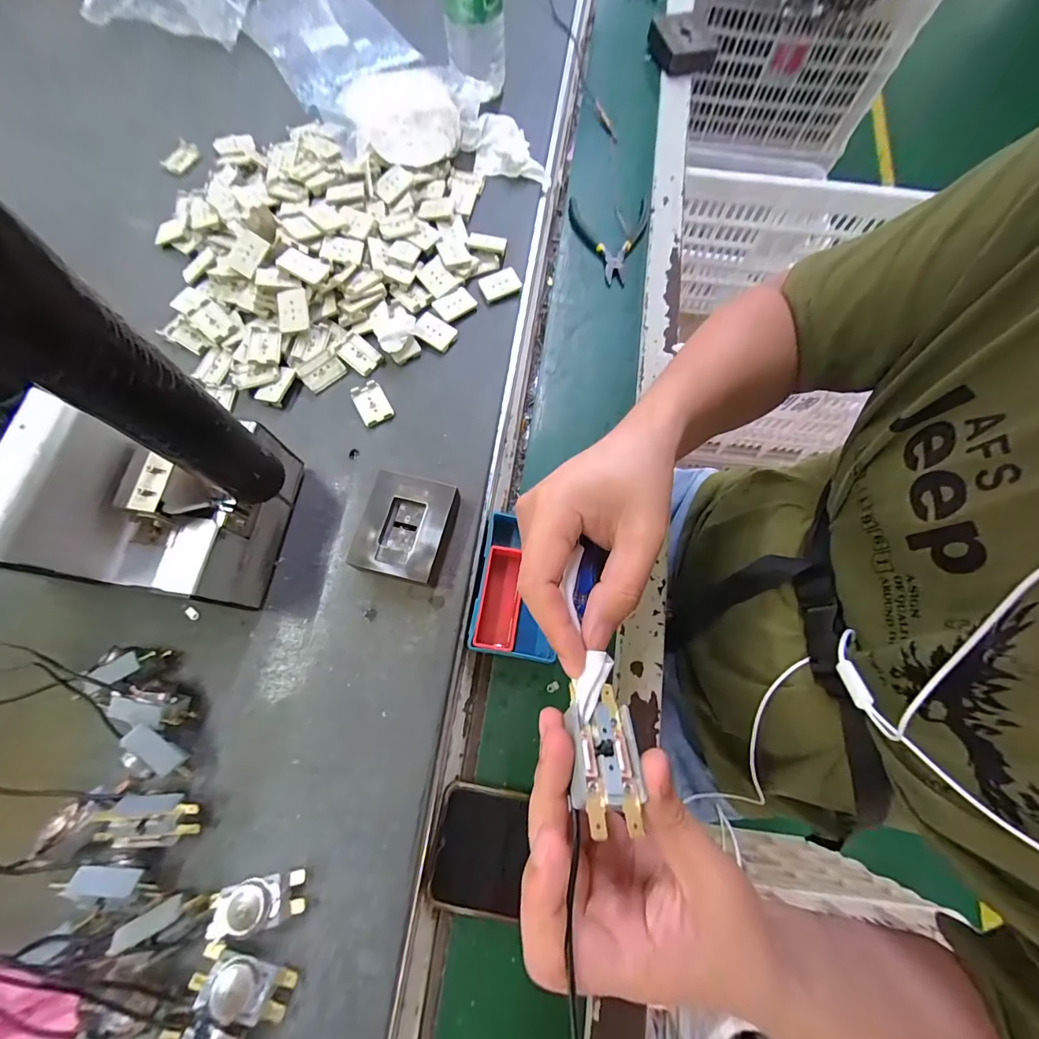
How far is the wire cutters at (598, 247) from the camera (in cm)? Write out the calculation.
Edge pixels: (570, 197), (622, 287)
Actual size ~ 11.8 cm
Apparent size = sqrt((622 - 570)**2 + (287 - 197)**2) = 104 px
Focal length ~ 450 px
Depth = focal length * actual size / apparent size = 450 * 11.8 / 104 = 51.1 cm
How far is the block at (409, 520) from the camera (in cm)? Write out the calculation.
Edge pixels: (418, 477), (389, 576)
Actual size ~ 8.2 cm
Apparent size = sqrt((418 - 389)**2 + (576 - 477)**2) = 103 px
Depth = focal length * actual size / apparent size = 450 * 8.2 / 103 = 35.8 cm
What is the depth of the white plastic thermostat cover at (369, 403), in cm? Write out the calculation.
Edge pixels: (367, 380), (386, 421)
Actual size ~ 4.1 cm
Apparent size = sqrt((386 - 367)**2 + (421 - 380)**2) = 45 px
Depth = focal length * actual size / apparent size = 450 * 4.1 / 45 = 41.0 cm
